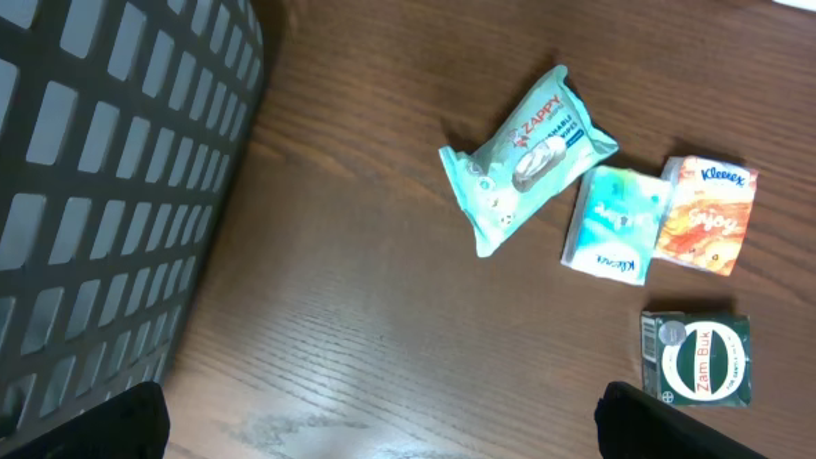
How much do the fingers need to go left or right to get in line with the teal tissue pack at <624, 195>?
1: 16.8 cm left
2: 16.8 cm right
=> 2
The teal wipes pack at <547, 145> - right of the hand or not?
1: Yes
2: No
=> 1
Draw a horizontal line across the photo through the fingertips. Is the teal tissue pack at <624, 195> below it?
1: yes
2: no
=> 2
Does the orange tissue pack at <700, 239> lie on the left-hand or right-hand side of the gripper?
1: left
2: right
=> 2
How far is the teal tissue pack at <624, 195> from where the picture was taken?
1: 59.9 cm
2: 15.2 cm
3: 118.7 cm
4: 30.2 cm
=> 4
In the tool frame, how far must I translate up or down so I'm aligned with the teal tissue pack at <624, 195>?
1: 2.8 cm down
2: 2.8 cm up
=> 1
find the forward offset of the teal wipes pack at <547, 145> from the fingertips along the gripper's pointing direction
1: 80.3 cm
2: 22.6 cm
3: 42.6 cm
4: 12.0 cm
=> 2
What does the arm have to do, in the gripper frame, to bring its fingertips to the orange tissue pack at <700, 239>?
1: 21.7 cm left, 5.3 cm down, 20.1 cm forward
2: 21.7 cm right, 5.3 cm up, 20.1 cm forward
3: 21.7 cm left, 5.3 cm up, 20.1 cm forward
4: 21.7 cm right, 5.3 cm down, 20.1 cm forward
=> 4
